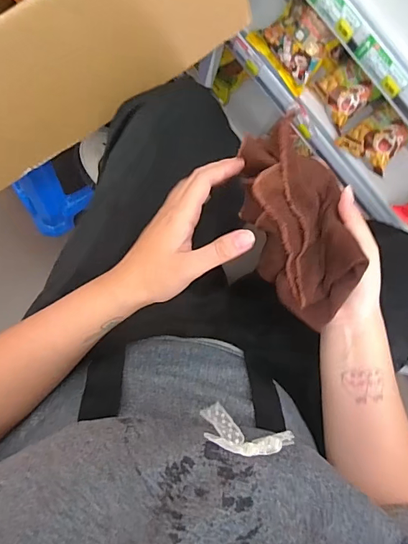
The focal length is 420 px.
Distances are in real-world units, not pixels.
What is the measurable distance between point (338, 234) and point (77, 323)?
0.776 feet

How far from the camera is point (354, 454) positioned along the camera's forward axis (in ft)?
1.32

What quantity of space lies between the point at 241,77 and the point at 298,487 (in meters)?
0.96

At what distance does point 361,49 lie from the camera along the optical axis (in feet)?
1.80

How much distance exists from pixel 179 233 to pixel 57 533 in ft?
0.73

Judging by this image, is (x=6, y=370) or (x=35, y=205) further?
(x=35, y=205)

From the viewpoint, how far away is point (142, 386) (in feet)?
1.24

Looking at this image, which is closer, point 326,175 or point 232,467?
point 232,467

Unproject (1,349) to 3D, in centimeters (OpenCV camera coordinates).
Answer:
(-17.1, 6.5, 35.3)

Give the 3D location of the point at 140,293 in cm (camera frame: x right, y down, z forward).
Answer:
(-5.3, 1.8, 34.9)

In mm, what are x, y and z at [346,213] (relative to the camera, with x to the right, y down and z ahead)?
(125, -51, 367)

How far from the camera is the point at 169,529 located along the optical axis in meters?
0.24

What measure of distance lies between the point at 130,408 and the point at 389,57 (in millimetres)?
517

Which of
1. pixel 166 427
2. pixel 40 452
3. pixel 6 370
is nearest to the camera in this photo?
pixel 40 452

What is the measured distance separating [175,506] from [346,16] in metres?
0.59

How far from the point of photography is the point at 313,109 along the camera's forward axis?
2.426ft

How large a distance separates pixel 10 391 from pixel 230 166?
10.78 inches

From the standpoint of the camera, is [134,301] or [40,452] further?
[134,301]

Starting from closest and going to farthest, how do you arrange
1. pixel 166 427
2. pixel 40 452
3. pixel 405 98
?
pixel 40 452 < pixel 166 427 < pixel 405 98

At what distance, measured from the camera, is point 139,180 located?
439 mm

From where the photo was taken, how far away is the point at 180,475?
265 millimetres

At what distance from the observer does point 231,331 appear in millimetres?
531

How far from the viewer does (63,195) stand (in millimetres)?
906
